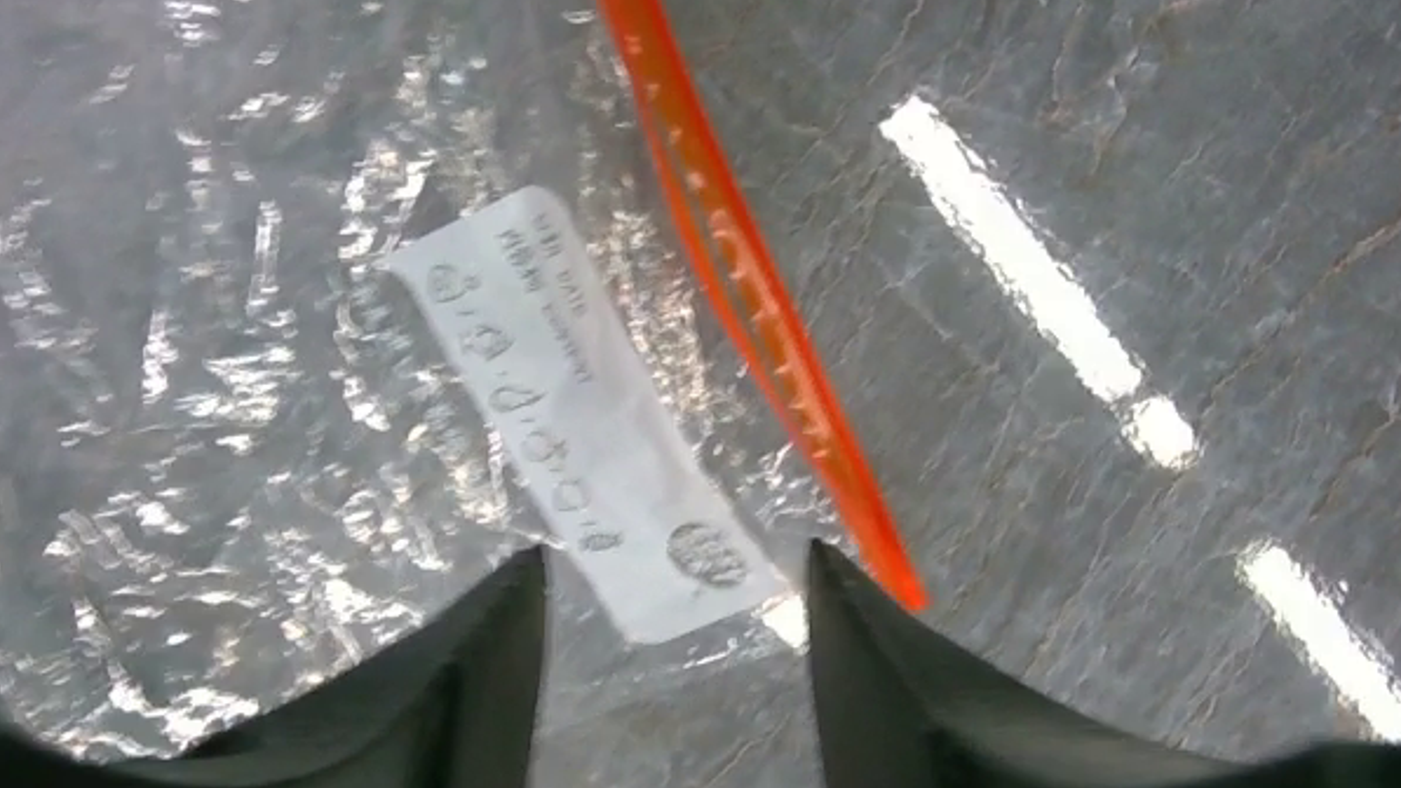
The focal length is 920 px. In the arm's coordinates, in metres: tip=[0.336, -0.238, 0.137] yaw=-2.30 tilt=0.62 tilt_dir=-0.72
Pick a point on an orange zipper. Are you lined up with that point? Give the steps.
Orange zipper: pixel (747, 291)
Going straight down, the gripper lands at: (683, 412)
Error right in the picture ~ 0.018 m
Error up in the picture ~ 0.034 m
Picture right, in the arm's axes = (cos(yaw), sin(yaw)) = (cos(-2.30), sin(-2.30)) = (-0.666, -0.746)
Picture up, in the arm's axes = (-sin(yaw), cos(yaw)) = (0.746, -0.666)
Move = error right * picture right + error up * picture up = 0.018 * (-0.666, -0.746) + 0.034 * (0.746, -0.666) = (0.013, -0.036) m
New position = tip + move = (0.336, -0.238) + (0.013, -0.036) = (0.349, -0.274) m
Length of the move = sqrt(0.013**2 + (-0.036)**2) = 0.038 m
Lined up (within 0.02 m)? 0.038 >= 0.02, so no
